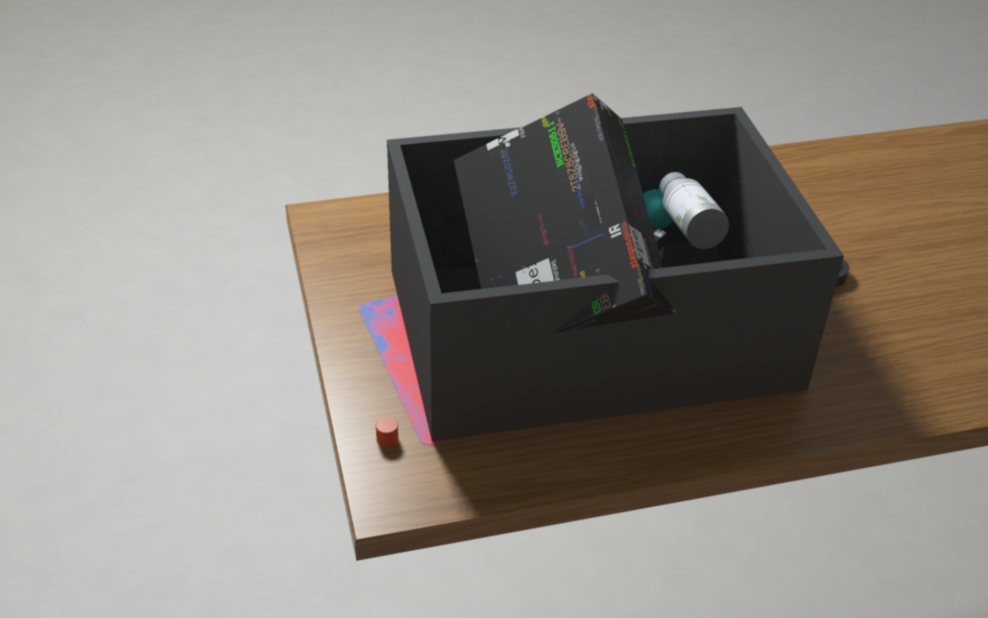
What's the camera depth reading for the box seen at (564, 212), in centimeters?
111.8
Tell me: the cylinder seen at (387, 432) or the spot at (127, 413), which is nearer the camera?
cylinder seen at (387, 432)
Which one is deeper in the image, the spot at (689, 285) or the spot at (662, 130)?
spot at (662, 130)
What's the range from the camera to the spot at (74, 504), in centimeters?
199.4
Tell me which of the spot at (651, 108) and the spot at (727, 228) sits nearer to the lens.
spot at (727, 228)
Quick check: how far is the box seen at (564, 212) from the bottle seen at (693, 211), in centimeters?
14.8
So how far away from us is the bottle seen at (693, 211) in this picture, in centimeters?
119.0
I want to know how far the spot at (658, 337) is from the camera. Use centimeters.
112.7
